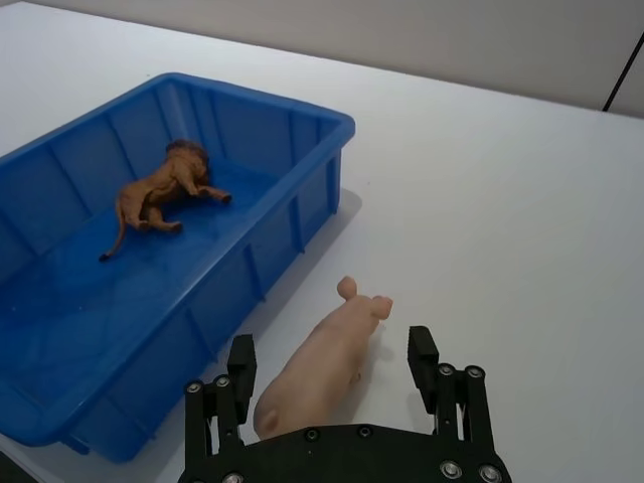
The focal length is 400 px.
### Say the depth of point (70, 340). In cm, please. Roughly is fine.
Roughly 24 cm

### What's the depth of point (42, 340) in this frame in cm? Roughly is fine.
Roughly 24 cm

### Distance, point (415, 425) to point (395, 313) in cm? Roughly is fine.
Roughly 7 cm

